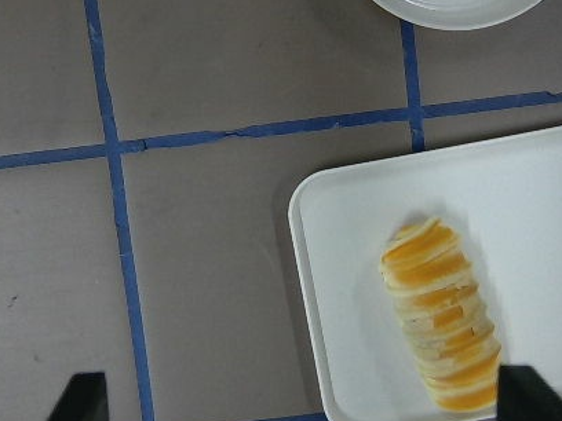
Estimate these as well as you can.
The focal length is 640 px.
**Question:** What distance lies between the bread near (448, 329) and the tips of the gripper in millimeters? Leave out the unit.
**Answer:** 343

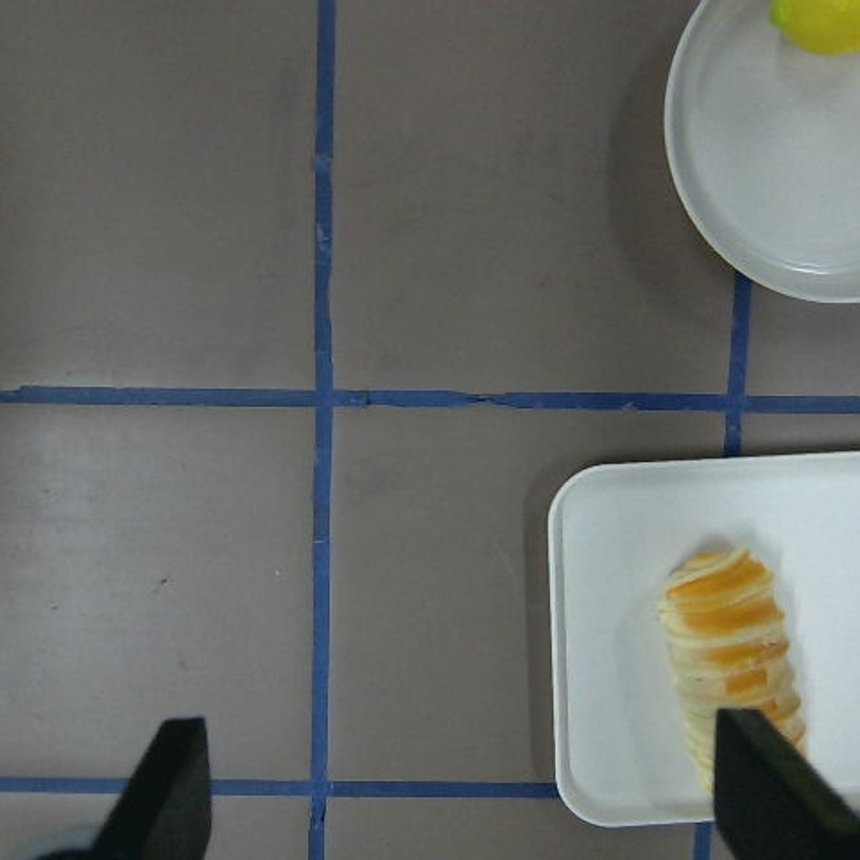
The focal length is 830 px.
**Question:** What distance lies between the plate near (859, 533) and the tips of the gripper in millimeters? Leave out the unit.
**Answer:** 418

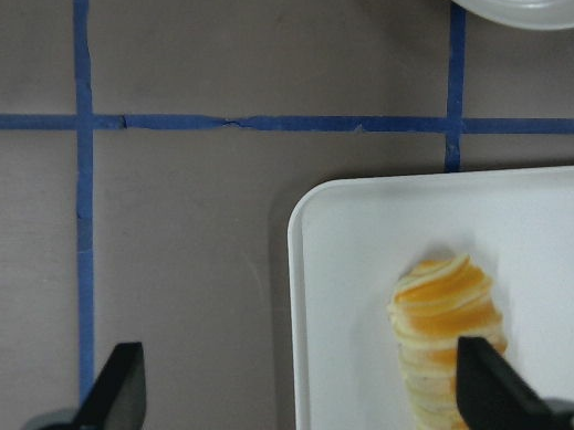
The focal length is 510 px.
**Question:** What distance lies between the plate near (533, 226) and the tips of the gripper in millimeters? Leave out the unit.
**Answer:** 246

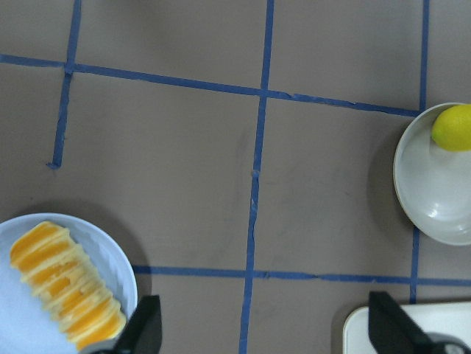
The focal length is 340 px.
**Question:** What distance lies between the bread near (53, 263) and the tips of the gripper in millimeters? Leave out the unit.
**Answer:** 297

